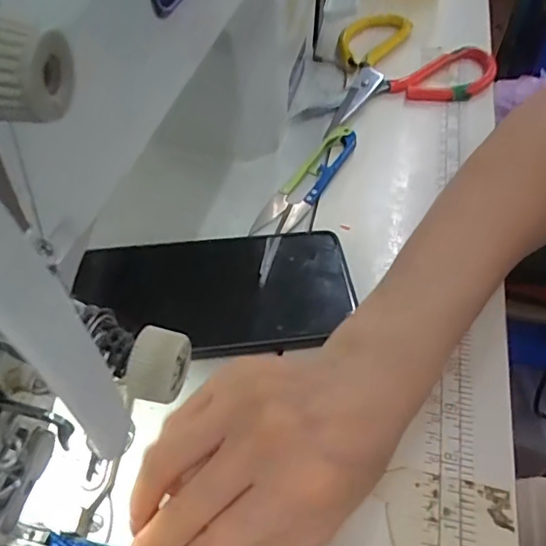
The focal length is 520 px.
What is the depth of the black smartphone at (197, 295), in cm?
30.0
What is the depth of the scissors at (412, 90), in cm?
44.4
